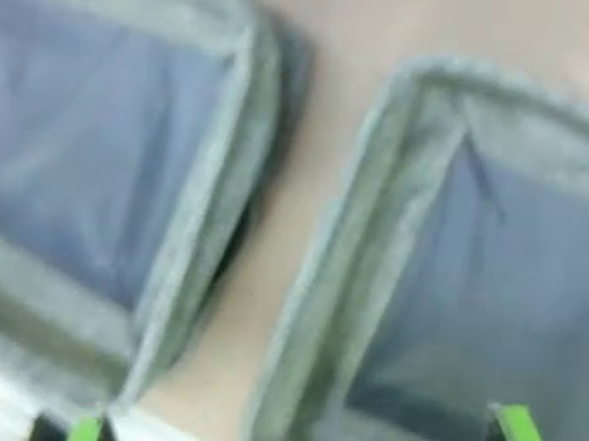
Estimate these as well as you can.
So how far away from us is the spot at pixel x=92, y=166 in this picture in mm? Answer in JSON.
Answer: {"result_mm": 387}
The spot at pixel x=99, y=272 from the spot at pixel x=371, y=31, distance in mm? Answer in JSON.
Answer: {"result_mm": 212}
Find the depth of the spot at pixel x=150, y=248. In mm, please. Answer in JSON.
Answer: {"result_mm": 380}
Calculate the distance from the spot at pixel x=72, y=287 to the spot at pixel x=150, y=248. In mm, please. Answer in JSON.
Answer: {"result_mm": 61}
